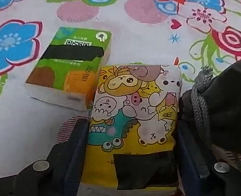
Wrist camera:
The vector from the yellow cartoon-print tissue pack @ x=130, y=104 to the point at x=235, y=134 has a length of 61 millimetres.
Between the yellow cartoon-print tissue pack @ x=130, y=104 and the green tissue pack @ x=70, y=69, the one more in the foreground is the yellow cartoon-print tissue pack.
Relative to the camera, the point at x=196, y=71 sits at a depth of 201 millimetres.
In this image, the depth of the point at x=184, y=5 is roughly 272 millimetres.
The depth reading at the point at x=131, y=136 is 109 millimetres.
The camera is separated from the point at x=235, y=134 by 108 millimetres.
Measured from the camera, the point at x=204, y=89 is 119 millimetres away.
